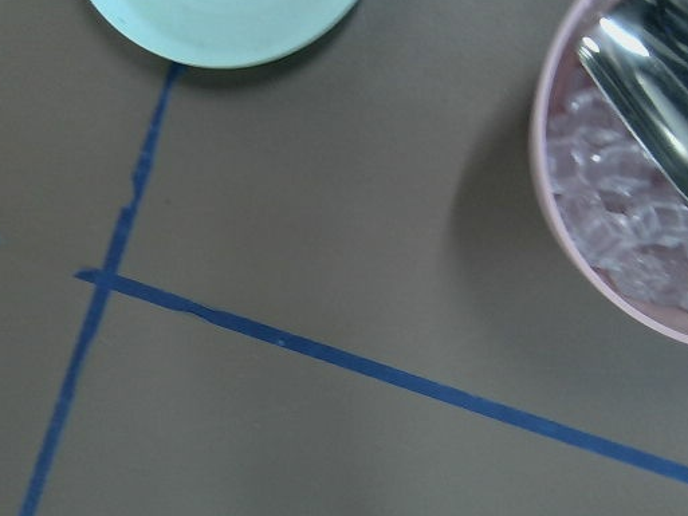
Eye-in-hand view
[INFO] sensor-to-surface at column 109, row 220 distance: 37.2 centimeters
[INFO] distance camera to the surface at column 420, row 130: 36.4 centimeters
[INFO] estimated depth of the surface at column 23, row 515: 38.1 centimeters
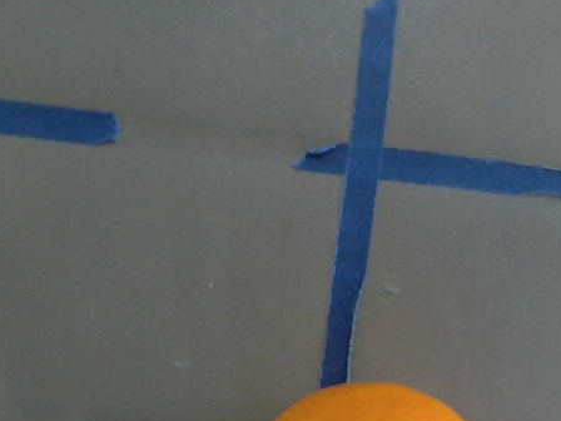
[INFO] sensor-to-surface at column 494, row 213 distance: 16.8 centimeters
[INFO] distance camera to the surface at column 163, row 108: 16.7 centimeters
[INFO] estimated depth of the surface at column 66, row 181: 16.7 centimeters
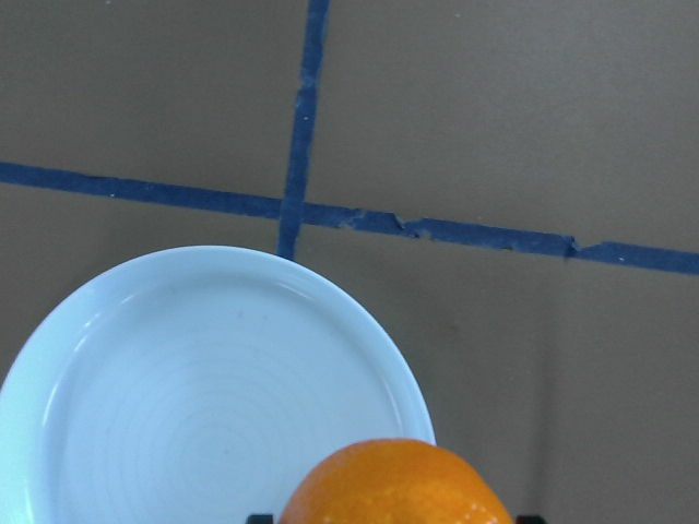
[INFO] sensor-to-surface at column 671, row 157 distance: 22.3 centimeters
[INFO] distance camera to the surface at column 468, row 42: 23.3 centimeters
[INFO] estimated depth of the surface at column 500, row 335: 22.1 centimeters
